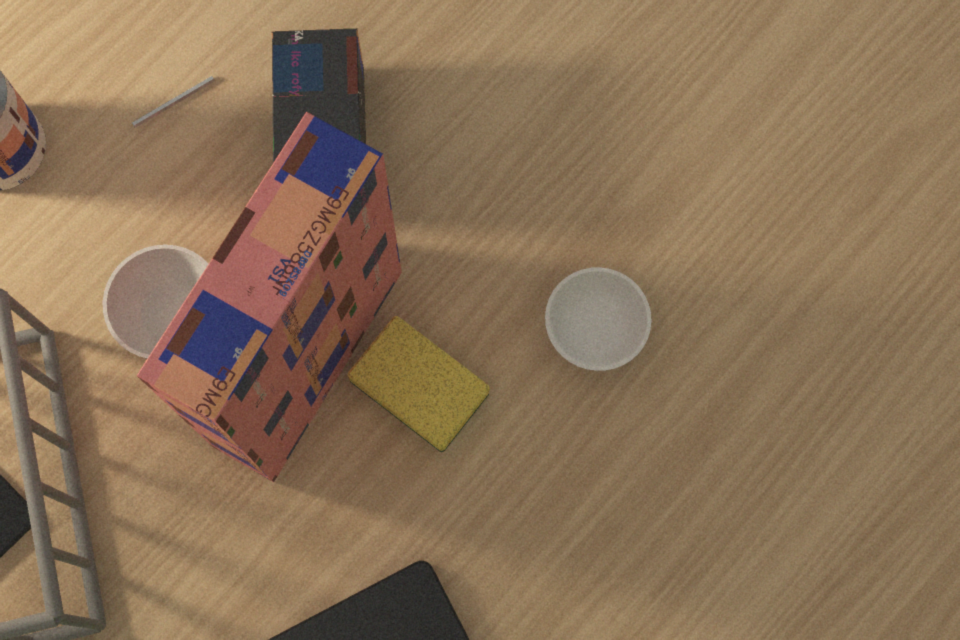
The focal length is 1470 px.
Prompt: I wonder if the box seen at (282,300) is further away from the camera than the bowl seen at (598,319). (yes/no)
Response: no

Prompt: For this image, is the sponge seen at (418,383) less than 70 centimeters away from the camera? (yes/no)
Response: no

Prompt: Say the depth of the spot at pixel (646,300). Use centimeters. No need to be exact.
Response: 111 centimeters

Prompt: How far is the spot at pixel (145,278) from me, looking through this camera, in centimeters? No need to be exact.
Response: 113 centimeters

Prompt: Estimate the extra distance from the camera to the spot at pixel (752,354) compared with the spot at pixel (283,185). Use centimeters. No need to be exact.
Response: 25 centimeters

